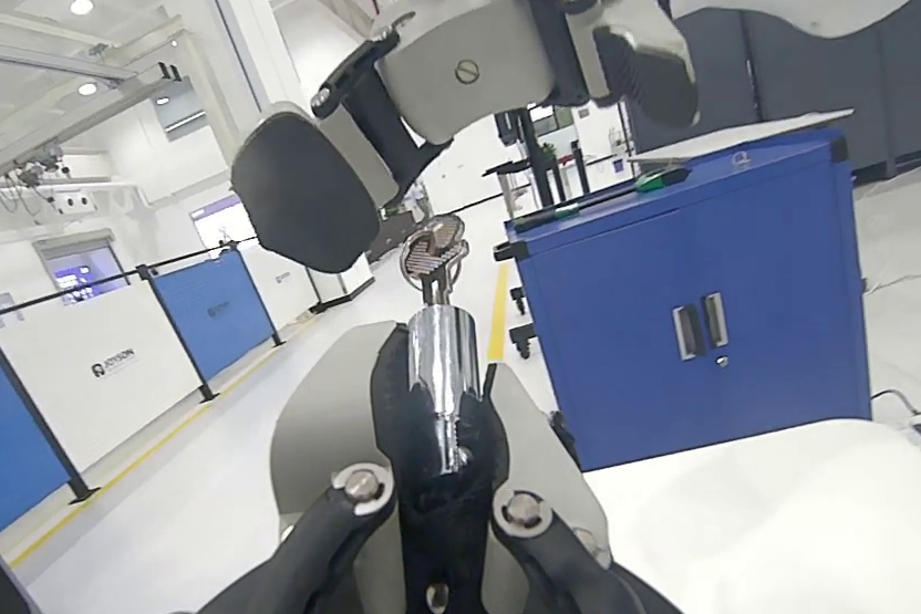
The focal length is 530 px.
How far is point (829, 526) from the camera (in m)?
0.411
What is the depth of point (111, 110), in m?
5.613
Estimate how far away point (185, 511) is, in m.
2.438
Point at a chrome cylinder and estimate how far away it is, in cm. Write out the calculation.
Pixel: (442, 331)
Endpoints: (412, 391), (479, 386)
Apparent span = sqrt((479 - 412)^2 + (391 - 386)^2) = 67 px
Actual span: about 1.7 cm
Distance = focal length * actual span / apparent span = 530 * 1.7 / 67 = 13.4 cm
